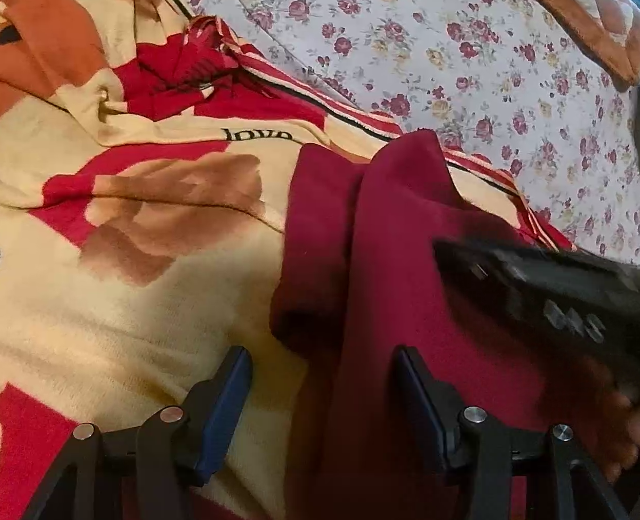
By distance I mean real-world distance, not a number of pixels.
the spot at pixel 243,213 distance from the spot at pixel 295,331 = 68 mm.
the spot at pixel 425,345 distance from the spot at pixel 317,378 = 46 mm.
the spot at pixel 392,38 distance from the spot at pixel 184,70 = 223 mm.
camera depth of the spot at pixel 77,362 = 82 mm.
the spot at pixel 392,38 rearward offset from the spot at pixel 184,70 = 55 mm.
